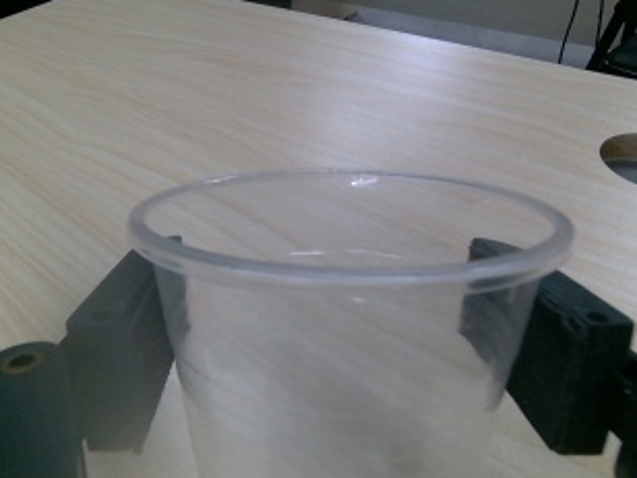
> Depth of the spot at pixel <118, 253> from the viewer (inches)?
7.9 in
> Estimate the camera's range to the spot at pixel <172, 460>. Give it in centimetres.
13.7 cm
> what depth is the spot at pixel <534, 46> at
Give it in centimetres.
138.4 cm
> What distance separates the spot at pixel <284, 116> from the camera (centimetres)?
27.6 cm
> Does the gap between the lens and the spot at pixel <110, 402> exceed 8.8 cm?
no
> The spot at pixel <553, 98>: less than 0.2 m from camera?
no
